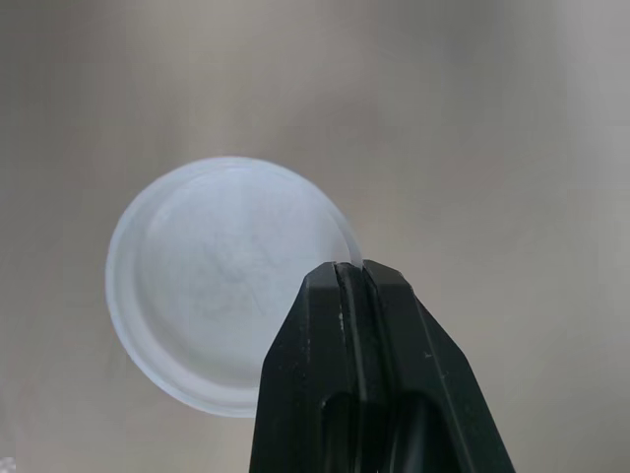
Tell me the distance from the viewpoint to the lid at (218,280). Answer in inches. Roughly 4.3 inches
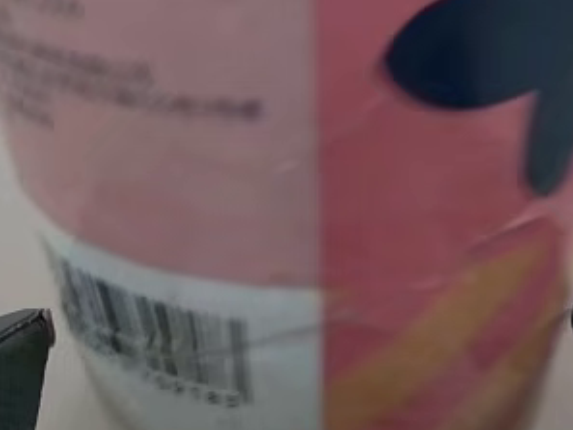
Tell me the distance from the viewpoint to the navy-marked tube at (290,132). Answer in inches. Roughly 2.2 inches
